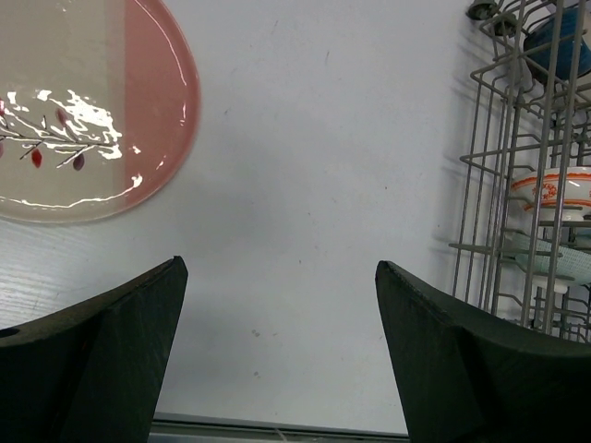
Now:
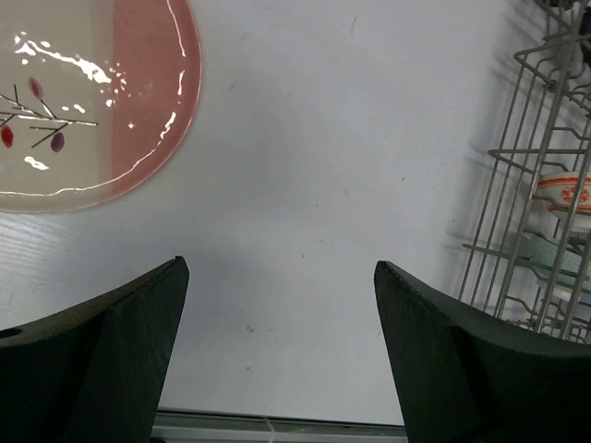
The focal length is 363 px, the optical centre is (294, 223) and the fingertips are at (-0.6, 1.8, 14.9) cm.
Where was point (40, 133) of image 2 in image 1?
[64, 155]
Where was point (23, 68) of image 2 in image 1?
[52, 103]
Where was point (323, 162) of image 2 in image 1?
[311, 175]
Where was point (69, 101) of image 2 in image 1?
[89, 130]
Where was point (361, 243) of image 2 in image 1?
[354, 248]
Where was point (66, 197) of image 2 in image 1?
[85, 207]
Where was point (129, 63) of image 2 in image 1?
[139, 97]
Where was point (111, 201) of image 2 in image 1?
[124, 212]
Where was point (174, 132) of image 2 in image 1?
[178, 152]
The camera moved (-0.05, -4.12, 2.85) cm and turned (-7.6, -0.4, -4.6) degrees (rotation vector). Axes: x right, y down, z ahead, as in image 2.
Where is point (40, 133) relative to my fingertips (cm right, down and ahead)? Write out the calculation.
Same point in image 1: (64, 155)
Lens distortion: small
Corrected for the turn = (64, 155) rotated by (7.6, 0.4, 4.6) degrees = (67, 85)
Disparity in y = 85 - 133 = -48 px
Pixels from centre = 85 - 223 = -138 px
Depth = (focal length * move down - pixels from centre * move ahead) / disparity = (363 * (-4.12) - (-138) * 2.85) / (-48) = (-1495.56 - (-393.3)) / (-48) = -1102.26 / (-48) = 23.0 cm
Right of the camera ≈ -16.3 cm
Down from the camera ≈ -5.9 cm
Offset = (right, down, depth) - fingertips = (-16.3, -5.9, 23.0) - (-0.6, 1.8, 14.9) = (-15.7, -7.7, 8.1) cm
Between the fingers? no
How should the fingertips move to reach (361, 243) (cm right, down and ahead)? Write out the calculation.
Same point in image 1: (354, 248)
Lens distortion: small
Corrected for the turn = (354, 248) rotated by (7.6, 0.4, 4.6) degrees = (356, 205)
Disparity in y = 205 - 243 = -38 px
Pixels from centre = 205 - 223 = -18 px
Depth = (focal length * move down - pixels from centre * move ahead) / disparity = (363 * (-4.12) - (-18) * 2.85) / (-38) = (-1495.56 - (-51.3)) / (-38) = -1444.26 / (-38) = 38.0 cm
Right of the camera = (x - centre x) * depth / focal length = (361 - 294) * 38.0 / 363 = 7.0 cm
Down from the camera = (y - centre y) * depth / focal length = (243 - 223) * 38.0 / 363 = 2.1 cm
Offset = (right, down, depth) - fingertips = (7.0, 2.1, 38.0) - (-0.6, 1.8, 14.9) = (7.6, 0.3, 23.1) cm
Between the fingers? no
